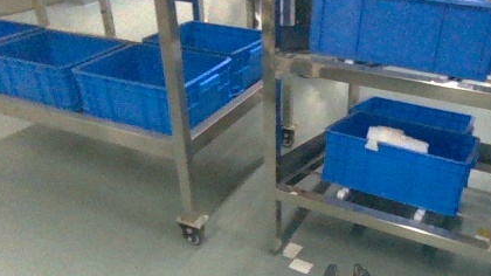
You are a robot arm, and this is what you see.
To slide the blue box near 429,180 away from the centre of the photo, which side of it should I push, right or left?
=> left
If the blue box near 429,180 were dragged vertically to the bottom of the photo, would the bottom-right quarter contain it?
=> yes
